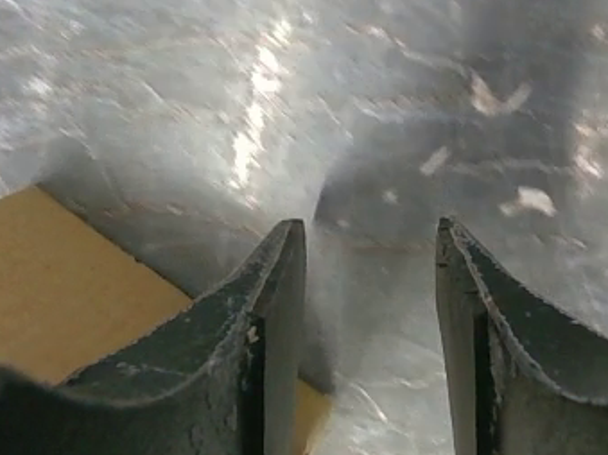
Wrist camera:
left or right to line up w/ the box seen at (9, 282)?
Left, I think.
